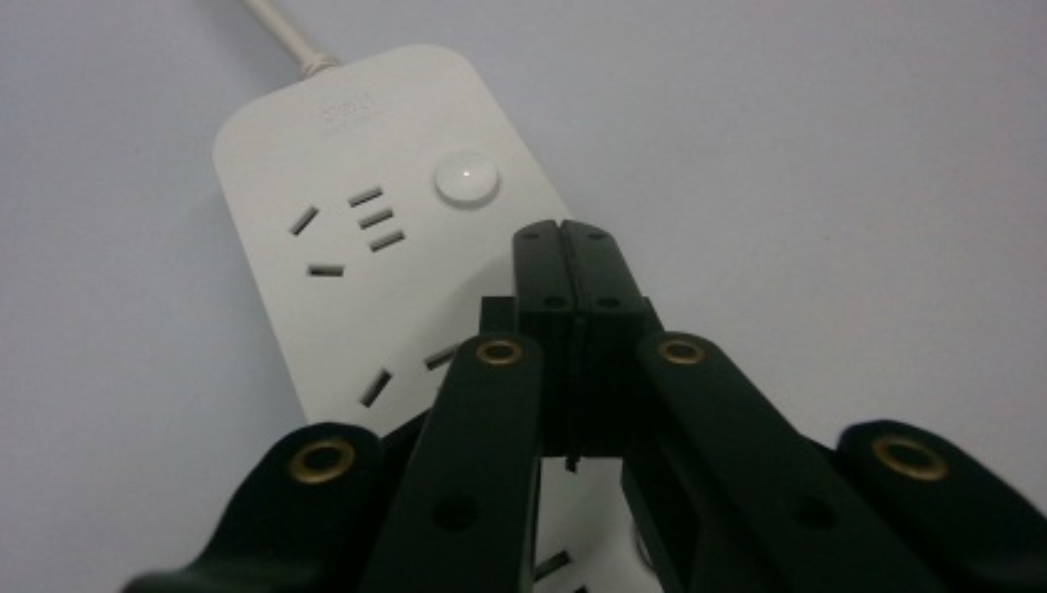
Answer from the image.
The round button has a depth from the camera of 13 centimetres.
